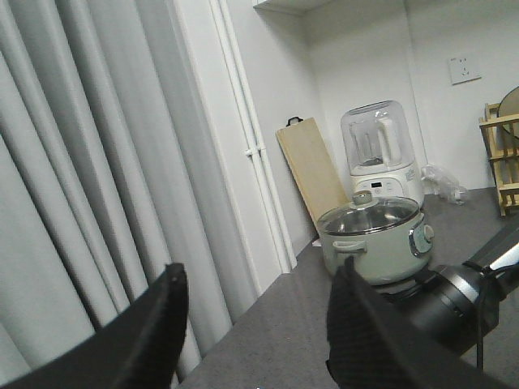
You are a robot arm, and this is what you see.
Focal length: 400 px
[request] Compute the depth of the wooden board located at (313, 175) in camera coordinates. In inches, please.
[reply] 49.6 in
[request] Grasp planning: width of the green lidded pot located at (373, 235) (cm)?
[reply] 23.7 cm
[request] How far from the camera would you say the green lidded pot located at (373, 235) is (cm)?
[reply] 85.3 cm
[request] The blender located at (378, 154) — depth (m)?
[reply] 1.270 m
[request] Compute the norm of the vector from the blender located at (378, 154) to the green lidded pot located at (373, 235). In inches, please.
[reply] 18.9 in
